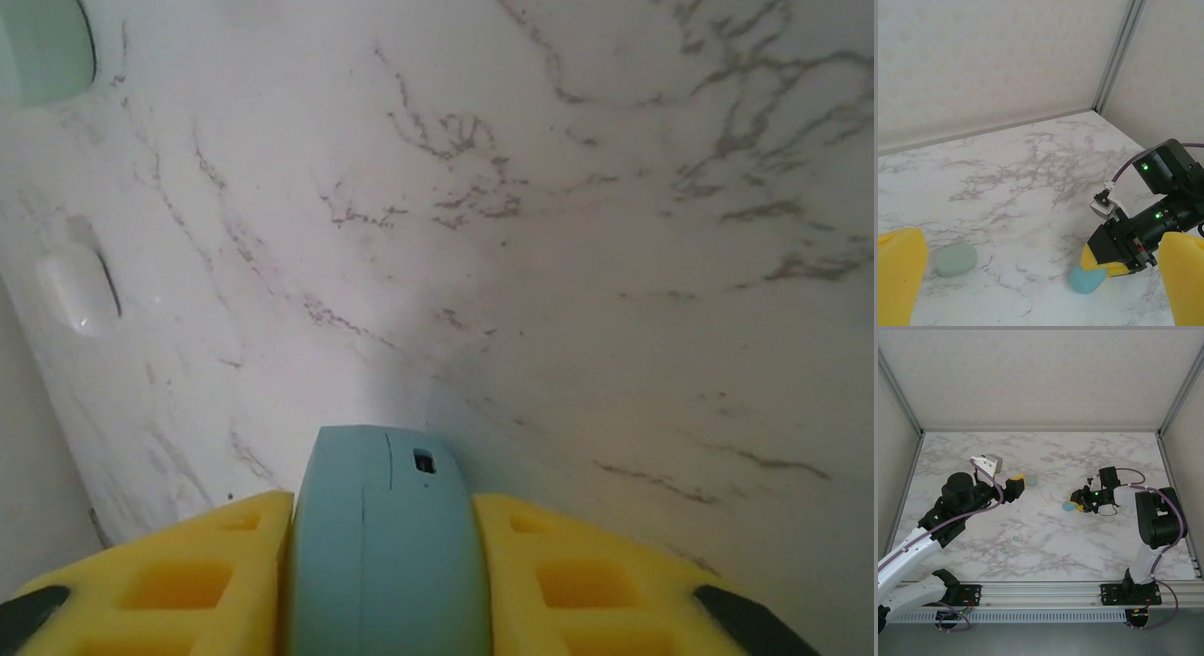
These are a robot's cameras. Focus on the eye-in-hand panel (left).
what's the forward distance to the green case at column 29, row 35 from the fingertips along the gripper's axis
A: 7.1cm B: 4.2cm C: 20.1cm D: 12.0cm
D
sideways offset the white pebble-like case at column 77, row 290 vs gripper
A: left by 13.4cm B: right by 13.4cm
A
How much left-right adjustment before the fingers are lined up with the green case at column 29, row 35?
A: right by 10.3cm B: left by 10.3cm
B
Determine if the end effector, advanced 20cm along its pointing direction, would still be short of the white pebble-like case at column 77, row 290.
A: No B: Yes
A
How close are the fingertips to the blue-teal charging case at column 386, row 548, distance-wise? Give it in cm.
1.9cm
